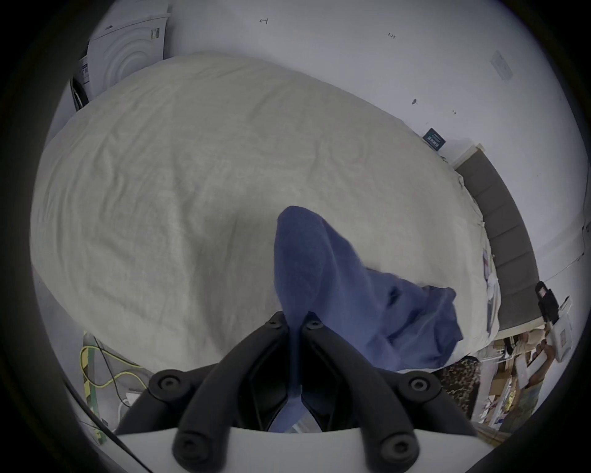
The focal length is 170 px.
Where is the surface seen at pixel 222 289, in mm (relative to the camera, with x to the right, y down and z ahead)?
(-83, 60, 181)

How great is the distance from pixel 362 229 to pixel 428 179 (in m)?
0.489

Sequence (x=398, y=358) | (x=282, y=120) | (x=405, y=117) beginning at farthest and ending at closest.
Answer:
(x=405, y=117) → (x=282, y=120) → (x=398, y=358)

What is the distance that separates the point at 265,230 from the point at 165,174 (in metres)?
0.183

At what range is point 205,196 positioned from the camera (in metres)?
0.217

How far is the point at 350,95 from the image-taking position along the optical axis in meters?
0.682

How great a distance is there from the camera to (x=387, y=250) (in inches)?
11.29

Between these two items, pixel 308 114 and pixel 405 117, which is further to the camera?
pixel 405 117

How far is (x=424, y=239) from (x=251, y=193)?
39.7cm

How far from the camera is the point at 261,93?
1.252 feet

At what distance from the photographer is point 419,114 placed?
2.421ft

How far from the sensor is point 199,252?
187 millimetres

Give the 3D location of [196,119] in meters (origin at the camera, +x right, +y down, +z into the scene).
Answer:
(-0.205, -0.241, 0.268)

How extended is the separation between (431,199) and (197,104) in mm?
721

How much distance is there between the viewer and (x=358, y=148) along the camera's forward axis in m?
0.389

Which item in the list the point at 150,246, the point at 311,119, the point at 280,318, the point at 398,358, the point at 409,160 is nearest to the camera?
the point at 280,318

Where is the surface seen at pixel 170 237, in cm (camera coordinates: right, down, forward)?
(-15.5, 0.1, 18.0)

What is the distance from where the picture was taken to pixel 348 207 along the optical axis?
29.3 centimetres

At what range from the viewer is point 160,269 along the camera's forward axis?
16.3cm

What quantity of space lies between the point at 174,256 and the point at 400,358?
1.135 feet

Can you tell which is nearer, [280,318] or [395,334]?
[280,318]

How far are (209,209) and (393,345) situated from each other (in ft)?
1.083

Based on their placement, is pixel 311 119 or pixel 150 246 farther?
pixel 311 119
